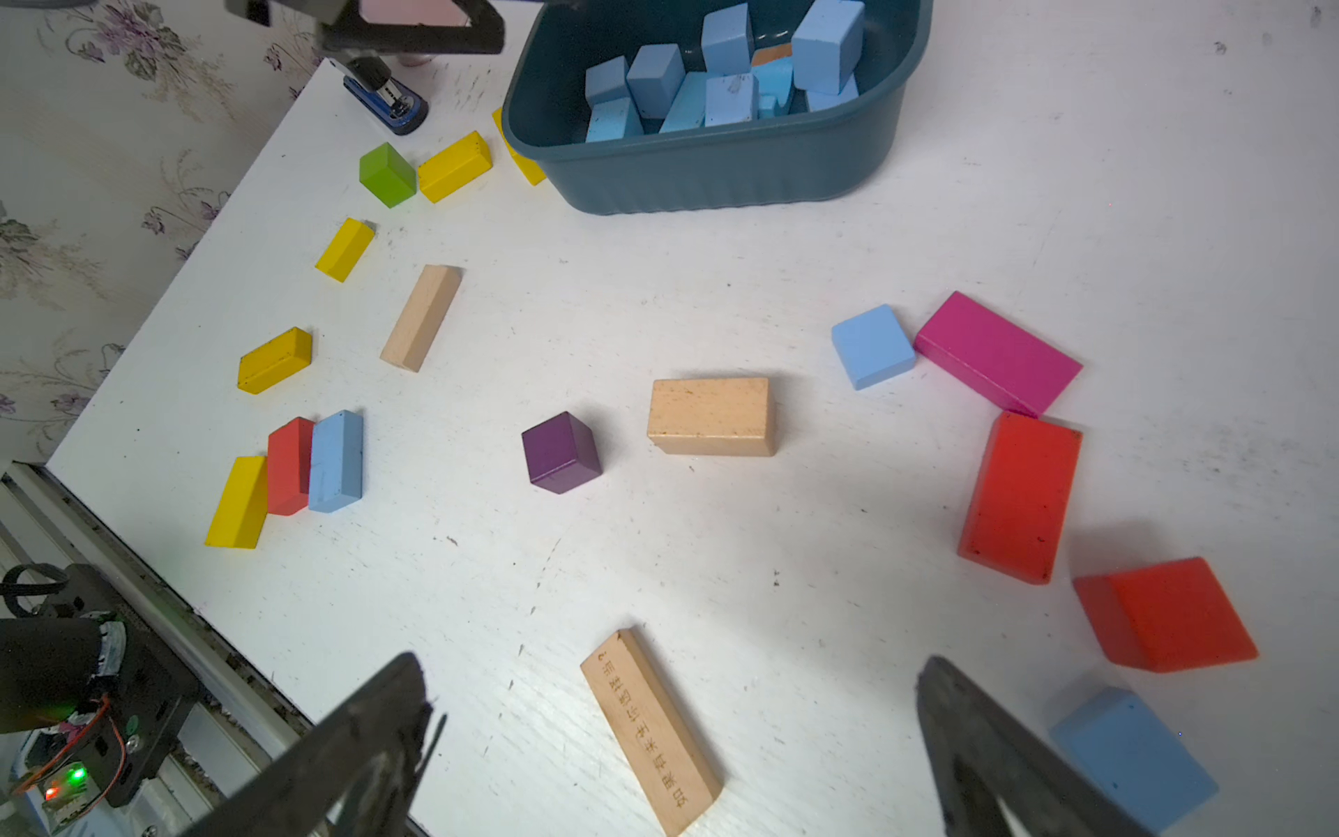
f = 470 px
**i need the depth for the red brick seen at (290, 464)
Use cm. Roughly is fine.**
Approximately 33 cm.

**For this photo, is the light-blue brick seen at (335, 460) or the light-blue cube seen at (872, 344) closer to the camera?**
Should be the light-blue cube.

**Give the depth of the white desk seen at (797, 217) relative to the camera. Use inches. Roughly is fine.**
Looks like 11 in.

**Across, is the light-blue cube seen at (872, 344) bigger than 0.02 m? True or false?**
true

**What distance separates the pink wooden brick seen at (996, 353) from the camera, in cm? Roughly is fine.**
Its depth is about 21 cm.

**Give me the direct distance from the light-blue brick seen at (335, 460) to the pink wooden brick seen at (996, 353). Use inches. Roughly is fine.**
It comes to 15 in.

